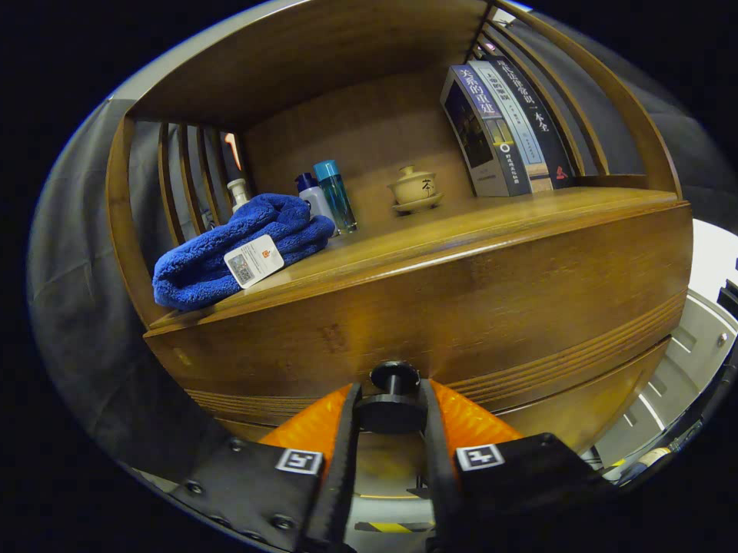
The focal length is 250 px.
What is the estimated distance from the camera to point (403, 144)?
424 millimetres

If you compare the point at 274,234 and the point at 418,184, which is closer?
the point at 274,234

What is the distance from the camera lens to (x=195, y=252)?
0.527 ft

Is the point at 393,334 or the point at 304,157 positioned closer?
the point at 393,334

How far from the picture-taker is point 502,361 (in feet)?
0.431

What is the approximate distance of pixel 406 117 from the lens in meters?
0.400

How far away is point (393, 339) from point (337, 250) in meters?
0.121

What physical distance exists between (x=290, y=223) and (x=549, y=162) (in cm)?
31.8

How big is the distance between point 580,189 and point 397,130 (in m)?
0.359

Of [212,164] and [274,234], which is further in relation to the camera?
[212,164]

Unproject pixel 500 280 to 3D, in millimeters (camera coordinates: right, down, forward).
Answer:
(68, 2, 119)

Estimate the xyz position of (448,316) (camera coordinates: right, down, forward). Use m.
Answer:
(0.043, 0.025, 0.131)

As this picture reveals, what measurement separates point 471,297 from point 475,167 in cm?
33.5

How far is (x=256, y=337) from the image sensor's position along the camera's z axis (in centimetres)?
16.1

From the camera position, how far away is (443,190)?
44.6 centimetres

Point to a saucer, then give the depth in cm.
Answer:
(418, 205), 37.3 cm

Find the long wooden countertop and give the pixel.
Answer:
[507,211]

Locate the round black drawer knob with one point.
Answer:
[394, 399]

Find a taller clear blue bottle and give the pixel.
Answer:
(338, 193)

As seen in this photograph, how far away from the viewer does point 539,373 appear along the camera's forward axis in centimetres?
12.7

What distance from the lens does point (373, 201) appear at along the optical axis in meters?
0.479

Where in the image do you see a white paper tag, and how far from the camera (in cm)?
[257, 261], 20.3 cm
